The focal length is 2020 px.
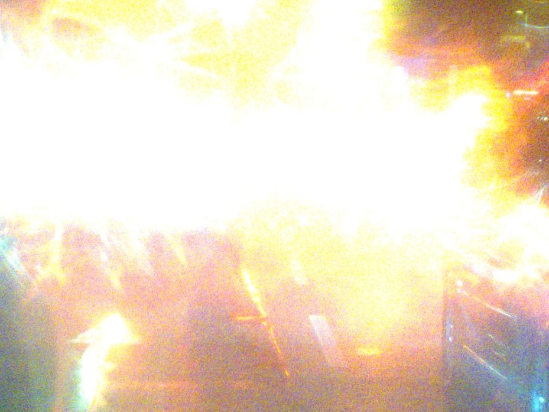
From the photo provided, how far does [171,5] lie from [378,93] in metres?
27.0

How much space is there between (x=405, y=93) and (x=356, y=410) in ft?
194

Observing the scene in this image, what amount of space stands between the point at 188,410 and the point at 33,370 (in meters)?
1.80

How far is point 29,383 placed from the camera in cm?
1160

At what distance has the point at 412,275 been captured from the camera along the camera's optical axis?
76.4ft

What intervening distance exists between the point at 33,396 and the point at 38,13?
36709 millimetres

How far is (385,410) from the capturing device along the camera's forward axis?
10.7 m

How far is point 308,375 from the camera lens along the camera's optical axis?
12169 millimetres

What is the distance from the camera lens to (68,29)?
4700cm

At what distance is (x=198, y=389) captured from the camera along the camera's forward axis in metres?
11.5

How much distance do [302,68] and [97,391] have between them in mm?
62494

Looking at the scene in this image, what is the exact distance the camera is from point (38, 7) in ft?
127

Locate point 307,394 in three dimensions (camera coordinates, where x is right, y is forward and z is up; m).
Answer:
(0.18, 11.27, -1.04)

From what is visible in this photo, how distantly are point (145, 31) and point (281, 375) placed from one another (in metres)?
35.6

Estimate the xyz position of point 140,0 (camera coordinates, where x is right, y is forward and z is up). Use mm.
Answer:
(-3129, 47110, 4755)

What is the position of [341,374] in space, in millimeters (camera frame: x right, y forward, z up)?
(405, 12290, -1009)

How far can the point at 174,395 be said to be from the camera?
1078 cm

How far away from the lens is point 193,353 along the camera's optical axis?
13050 millimetres
